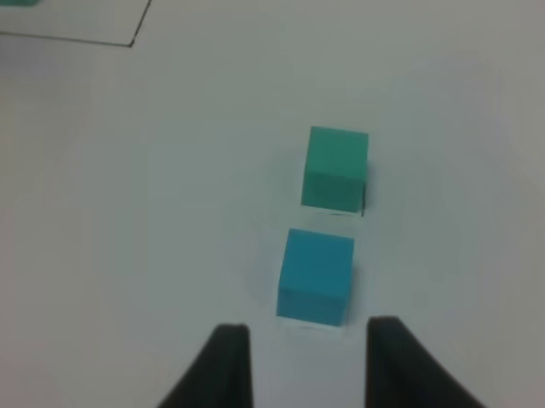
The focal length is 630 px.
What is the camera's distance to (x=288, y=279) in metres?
0.363

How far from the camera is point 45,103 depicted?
49.7cm

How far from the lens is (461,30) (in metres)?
0.575

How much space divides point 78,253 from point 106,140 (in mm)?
101

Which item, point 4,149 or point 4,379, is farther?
point 4,149

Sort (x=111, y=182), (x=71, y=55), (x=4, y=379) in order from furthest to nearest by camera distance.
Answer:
1. (x=71, y=55)
2. (x=111, y=182)
3. (x=4, y=379)

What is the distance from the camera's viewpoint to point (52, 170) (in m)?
0.456

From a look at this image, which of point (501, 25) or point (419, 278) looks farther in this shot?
point (501, 25)

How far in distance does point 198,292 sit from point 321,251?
8.5cm

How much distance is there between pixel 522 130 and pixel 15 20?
0.440m

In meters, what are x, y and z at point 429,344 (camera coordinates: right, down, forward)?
(0.096, 0.086, 0.384)

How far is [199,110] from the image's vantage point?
499 mm

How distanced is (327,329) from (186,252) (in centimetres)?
10.6

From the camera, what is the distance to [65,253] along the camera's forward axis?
1.357ft

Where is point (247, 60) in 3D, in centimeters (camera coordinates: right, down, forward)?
(-2.2, -12.4, 53.8)

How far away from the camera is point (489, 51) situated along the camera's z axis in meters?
0.558

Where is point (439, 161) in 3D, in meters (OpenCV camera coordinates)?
(0.126, -0.033, 0.476)

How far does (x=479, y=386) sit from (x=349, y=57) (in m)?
0.299

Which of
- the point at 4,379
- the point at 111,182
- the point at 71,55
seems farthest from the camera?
the point at 71,55

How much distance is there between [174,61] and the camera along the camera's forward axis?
534mm

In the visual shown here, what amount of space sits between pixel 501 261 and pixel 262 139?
0.193 metres

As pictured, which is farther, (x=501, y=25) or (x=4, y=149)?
(x=501, y=25)

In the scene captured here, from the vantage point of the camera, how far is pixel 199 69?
1.733 ft
